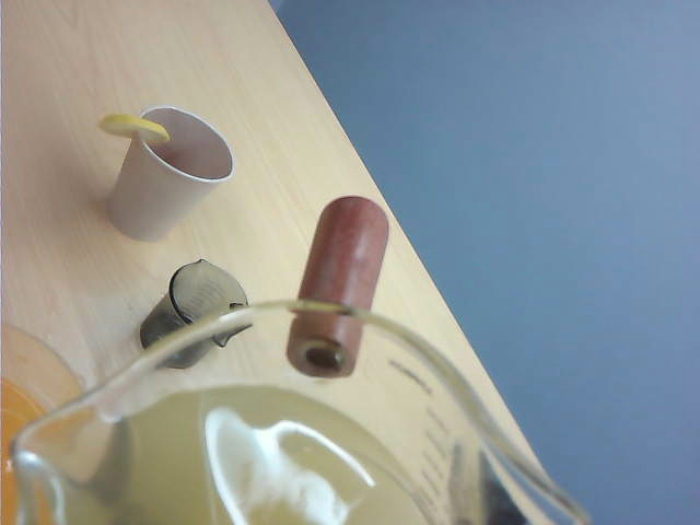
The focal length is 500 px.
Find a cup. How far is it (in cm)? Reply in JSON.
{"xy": [166, 177], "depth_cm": 35.6}
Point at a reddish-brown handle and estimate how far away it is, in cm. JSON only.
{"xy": [343, 265], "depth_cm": 10.4}
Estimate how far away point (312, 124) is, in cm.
73.2
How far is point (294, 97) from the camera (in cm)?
74.3
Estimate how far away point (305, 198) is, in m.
0.612
